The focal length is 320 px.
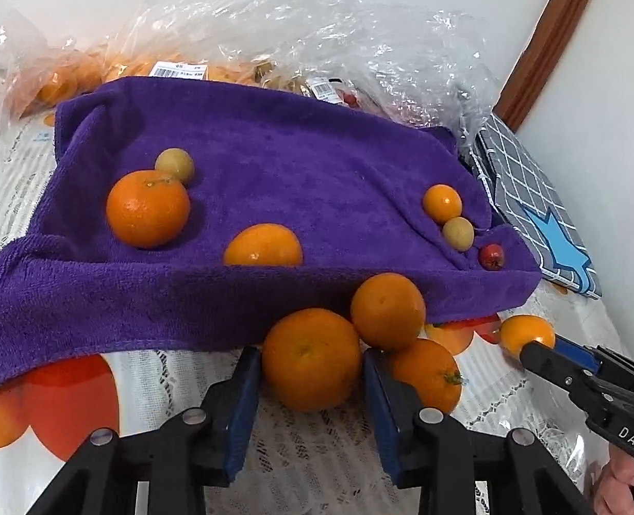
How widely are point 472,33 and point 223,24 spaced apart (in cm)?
27.9

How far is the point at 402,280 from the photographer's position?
0.402 feet

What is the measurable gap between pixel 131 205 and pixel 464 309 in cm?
19.3

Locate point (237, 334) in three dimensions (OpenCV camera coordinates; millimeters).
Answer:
(-33, 32, 126)

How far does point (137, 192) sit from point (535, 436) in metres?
0.17

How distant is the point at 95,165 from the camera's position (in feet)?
0.48

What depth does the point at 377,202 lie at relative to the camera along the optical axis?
244 millimetres

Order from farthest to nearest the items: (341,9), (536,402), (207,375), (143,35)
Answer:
(341,9)
(143,35)
(536,402)
(207,375)

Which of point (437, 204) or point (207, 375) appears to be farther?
point (437, 204)

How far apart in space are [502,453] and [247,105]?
286mm

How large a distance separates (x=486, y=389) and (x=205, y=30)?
1.358 ft

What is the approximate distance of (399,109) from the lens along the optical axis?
14.07 inches

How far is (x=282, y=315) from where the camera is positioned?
128mm

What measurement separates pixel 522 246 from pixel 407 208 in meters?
0.11

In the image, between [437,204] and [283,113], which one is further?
[283,113]

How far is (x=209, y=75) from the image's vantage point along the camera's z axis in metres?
0.26

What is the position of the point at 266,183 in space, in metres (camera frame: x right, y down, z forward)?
(-0.034, -0.051, 0.211)

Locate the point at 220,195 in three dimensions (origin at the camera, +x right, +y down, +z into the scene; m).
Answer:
(-0.059, -0.039, 0.187)

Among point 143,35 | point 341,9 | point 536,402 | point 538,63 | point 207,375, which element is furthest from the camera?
point 538,63

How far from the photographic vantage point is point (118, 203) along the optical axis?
122 millimetres

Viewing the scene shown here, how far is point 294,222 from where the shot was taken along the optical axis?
0.634 feet

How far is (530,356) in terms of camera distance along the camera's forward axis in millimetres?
160

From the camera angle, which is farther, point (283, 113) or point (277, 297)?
point (283, 113)
